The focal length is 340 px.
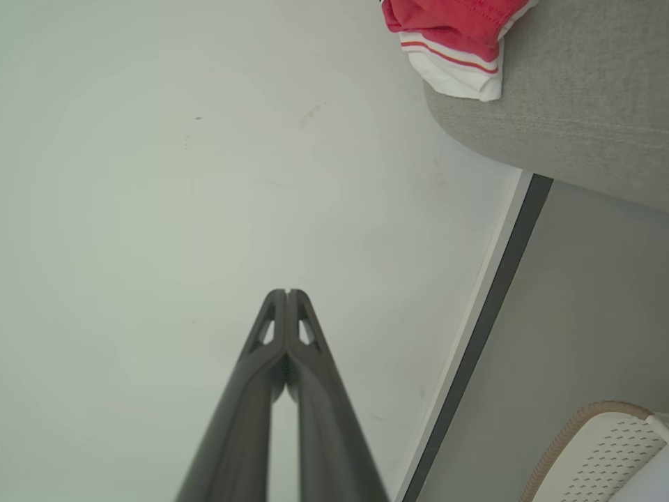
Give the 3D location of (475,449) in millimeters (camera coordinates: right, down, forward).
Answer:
(310, 436, 742)

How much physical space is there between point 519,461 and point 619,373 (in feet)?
0.875

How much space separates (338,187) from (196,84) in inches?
10.22

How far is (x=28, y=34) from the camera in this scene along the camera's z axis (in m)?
0.409

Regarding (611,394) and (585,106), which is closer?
(585,106)

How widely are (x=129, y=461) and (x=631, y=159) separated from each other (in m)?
0.997

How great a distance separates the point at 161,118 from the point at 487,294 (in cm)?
65.0

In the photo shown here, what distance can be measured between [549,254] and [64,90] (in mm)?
816

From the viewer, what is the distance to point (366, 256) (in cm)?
62.1

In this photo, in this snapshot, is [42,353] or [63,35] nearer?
[63,35]

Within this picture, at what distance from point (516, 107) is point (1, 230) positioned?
28.11 inches

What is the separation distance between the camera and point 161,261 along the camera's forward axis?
0.557 metres

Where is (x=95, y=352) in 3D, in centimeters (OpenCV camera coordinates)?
(-47.0, 19.8, 59.4)

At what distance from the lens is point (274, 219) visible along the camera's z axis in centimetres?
56.8

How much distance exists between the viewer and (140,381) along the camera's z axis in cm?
63.6

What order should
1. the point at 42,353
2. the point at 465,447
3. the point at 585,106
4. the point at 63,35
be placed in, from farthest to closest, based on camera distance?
1. the point at 465,447
2. the point at 42,353
3. the point at 63,35
4. the point at 585,106

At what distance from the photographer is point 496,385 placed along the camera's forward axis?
71.5 cm

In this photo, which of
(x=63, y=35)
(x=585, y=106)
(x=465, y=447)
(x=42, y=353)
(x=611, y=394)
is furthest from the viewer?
(x=465, y=447)

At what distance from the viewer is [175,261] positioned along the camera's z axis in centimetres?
56.1

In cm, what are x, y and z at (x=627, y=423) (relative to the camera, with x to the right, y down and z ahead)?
(29.0, 17.0, 34.2)

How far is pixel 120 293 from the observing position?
1.846 ft

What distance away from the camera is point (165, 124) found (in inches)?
19.13

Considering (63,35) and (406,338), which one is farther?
(406,338)
